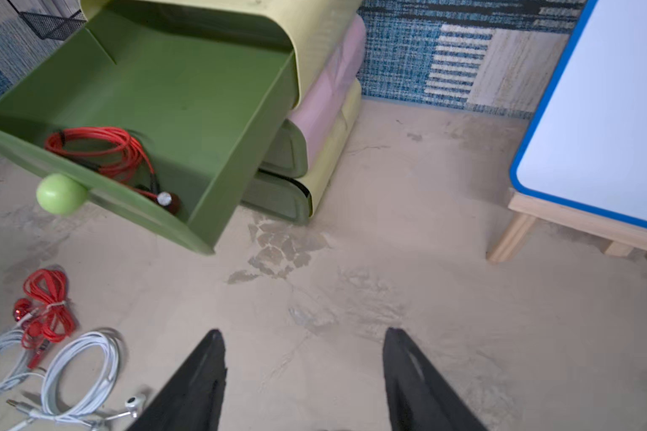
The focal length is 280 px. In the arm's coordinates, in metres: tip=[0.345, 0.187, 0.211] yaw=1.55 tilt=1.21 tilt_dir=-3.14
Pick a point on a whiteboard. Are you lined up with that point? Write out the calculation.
Whiteboard: at (615, 154)
Where the gripper would land, going straight down: (321, 420)
Error right in the picture ≈ 0.234 m
Error up in the picture ≈ 0.139 m
Picture right, in the arm's axes = (cos(yaw), sin(yaw)) = (cos(1.55), sin(1.55)) = (0.021, 1.000)
Picture up, in the arm's axes = (-sin(yaw), cos(yaw)) = (-1.000, 0.021)
Move = error right × picture right + error up × picture up = 0.234 × (0.021, 1.000) + 0.139 × (-1.000, 0.021) = (-0.134, 0.237) m
Target = tip + move = (0.345, 0.187) + (-0.134, 0.237) = (0.211, 0.424) m
Length of the move = √((-0.134)² + 0.237²) = 0.272 m
Lined up (within 0.02 m)? 0.272 ≥ 0.02, so no
